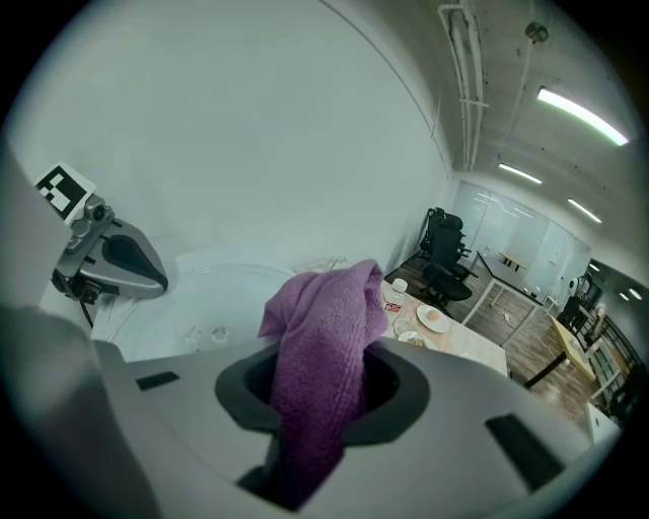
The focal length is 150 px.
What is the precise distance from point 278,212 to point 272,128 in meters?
0.34

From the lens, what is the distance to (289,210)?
66.3 centimetres

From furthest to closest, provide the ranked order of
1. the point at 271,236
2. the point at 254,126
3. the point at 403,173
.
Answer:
the point at 403,173 → the point at 271,236 → the point at 254,126

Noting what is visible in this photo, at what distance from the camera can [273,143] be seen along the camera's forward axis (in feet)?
1.58

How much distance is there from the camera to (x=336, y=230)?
95.8 cm

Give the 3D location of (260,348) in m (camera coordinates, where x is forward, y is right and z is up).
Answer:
(0.072, -0.035, -0.049)

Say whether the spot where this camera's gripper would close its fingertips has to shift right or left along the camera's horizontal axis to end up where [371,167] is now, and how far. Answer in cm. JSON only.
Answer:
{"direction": "right", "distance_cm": 33.1}

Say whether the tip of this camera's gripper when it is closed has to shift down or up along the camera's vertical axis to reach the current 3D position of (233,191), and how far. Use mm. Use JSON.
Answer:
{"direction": "up", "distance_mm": 283}

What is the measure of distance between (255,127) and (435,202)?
3.88 meters

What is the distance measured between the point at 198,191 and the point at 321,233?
0.63 m

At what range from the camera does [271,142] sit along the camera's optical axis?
1.554 feet

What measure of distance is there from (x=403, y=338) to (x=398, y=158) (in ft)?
4.49

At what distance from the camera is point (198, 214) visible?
1.354 feet

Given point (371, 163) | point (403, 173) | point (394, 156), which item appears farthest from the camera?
point (403, 173)

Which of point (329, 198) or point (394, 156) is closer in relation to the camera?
point (329, 198)

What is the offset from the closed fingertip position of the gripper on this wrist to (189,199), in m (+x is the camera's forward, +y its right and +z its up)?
(0.267, -0.419, 0.235)

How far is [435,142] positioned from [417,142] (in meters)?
0.87

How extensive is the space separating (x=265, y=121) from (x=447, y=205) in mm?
5343

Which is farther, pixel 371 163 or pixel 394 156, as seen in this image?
pixel 394 156

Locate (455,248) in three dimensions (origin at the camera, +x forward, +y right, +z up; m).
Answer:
(1.575, 1.653, 0.100)

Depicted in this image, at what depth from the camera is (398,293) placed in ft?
1.36

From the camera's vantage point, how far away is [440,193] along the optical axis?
2.99 metres

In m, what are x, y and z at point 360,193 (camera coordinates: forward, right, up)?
(0.975, 0.245, 0.431)

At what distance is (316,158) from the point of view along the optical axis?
63.9 cm

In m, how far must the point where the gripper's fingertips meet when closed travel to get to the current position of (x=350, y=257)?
1.14

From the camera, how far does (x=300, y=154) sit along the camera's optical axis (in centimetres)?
57.7

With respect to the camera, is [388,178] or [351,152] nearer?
[351,152]
